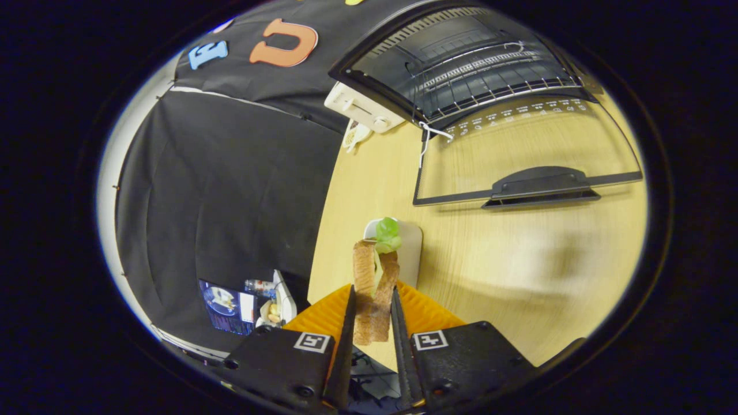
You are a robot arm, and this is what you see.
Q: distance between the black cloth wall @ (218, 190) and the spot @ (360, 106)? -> 78.6 centimeters
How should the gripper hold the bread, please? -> Gently, without squashing it
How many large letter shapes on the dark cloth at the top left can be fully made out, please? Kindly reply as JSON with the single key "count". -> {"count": 2}
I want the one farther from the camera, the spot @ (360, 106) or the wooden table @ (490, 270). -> the spot @ (360, 106)
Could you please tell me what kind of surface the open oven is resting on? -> A light wooden table
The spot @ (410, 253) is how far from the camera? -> 20.8 centimeters
